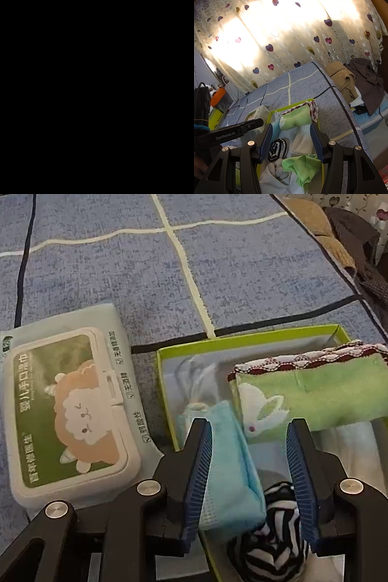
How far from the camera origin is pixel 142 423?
0.146 m

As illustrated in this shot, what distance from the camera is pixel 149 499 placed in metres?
0.080

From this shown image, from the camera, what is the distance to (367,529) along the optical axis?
0.196 feet

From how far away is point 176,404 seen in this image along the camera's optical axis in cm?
21.8

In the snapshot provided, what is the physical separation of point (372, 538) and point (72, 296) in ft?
0.903

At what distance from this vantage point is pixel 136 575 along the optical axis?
0.057m

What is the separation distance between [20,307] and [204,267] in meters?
0.184

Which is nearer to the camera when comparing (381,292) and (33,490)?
(33,490)

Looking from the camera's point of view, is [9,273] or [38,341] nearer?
[38,341]

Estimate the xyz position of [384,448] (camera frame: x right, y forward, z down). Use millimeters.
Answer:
(139, 197, 49)

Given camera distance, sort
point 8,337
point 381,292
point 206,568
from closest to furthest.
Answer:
point 206,568
point 8,337
point 381,292

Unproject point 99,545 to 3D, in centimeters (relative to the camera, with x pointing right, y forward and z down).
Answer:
(-2.7, 7.4, 4.2)

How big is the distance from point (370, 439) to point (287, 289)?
17.2cm

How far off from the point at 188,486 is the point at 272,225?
0.349 meters

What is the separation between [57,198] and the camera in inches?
12.97

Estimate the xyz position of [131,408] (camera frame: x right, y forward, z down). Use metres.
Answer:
(-0.030, 0.148, 0.010)

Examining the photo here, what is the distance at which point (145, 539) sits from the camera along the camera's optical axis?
0.069 m

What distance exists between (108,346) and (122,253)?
0.552ft

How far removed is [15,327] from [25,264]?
8.4cm

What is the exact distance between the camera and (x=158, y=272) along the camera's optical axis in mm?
282

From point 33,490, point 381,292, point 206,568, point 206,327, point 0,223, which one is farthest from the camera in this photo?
point 381,292

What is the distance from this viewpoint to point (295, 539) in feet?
0.527

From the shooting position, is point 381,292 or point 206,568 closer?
point 206,568
